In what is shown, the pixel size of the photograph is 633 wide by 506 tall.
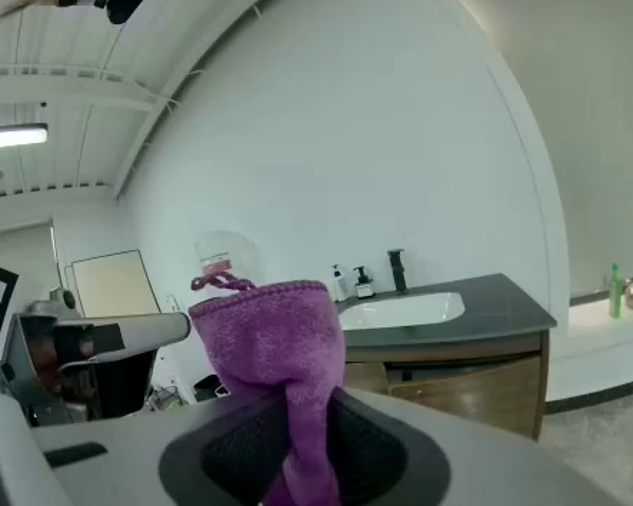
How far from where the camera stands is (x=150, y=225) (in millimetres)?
2072

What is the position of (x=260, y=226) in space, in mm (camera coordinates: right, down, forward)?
(-337, -165, 1290)

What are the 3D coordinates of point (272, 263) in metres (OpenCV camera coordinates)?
(-0.267, 0.063, 1.283)

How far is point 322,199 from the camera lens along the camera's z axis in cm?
107.9

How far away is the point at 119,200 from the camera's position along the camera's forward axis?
2.459 meters

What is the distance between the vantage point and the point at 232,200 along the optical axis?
1.386 meters

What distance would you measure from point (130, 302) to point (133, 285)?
0.231 meters

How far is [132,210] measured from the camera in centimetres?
234.6

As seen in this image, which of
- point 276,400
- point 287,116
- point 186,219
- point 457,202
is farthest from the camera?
point 186,219

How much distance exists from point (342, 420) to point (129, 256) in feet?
11.129

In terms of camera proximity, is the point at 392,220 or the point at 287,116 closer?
the point at 392,220

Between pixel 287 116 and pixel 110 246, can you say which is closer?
pixel 287 116

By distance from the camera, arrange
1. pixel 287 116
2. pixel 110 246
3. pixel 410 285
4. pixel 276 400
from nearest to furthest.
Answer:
pixel 276 400
pixel 410 285
pixel 287 116
pixel 110 246

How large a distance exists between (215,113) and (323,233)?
1.252 meters

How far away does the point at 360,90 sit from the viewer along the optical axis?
0.917m

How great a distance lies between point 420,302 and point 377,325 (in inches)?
7.88

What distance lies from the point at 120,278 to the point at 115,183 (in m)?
1.349

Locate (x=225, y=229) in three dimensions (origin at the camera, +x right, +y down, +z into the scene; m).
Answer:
(-0.643, -0.177, 1.455)

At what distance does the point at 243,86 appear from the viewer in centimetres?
123.2

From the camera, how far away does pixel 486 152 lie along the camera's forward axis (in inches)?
28.46

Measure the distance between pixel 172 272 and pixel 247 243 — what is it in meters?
1.214

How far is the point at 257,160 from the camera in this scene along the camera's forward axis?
1.245 m
